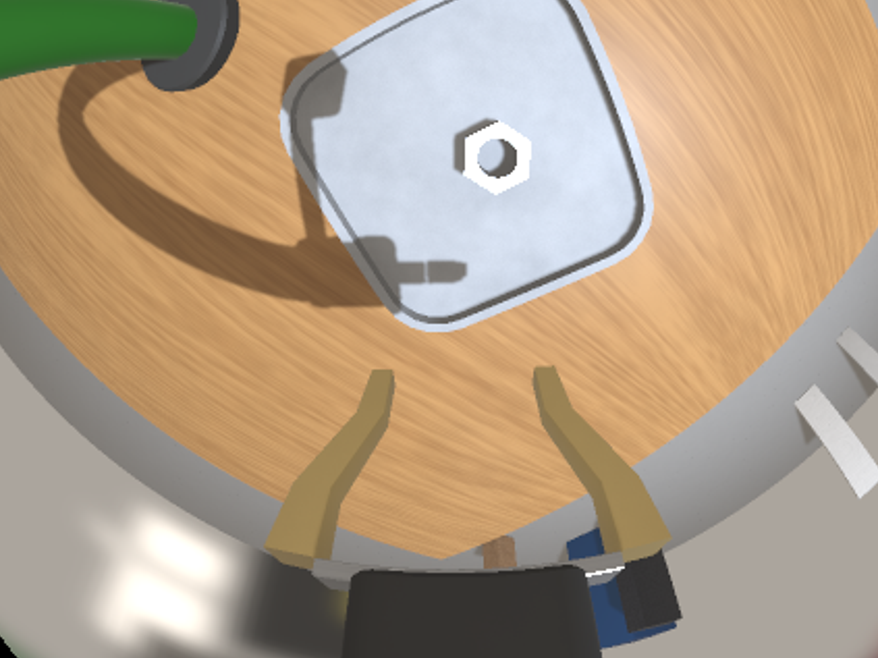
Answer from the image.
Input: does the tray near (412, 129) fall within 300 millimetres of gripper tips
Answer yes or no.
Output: Yes.
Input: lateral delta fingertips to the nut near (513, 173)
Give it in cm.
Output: right 3.1
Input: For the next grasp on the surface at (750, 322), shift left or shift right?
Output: right
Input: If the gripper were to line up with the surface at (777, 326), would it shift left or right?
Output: right
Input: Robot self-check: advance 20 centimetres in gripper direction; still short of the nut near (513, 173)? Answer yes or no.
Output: No.
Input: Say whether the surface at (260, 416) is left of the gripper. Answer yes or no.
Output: Yes.
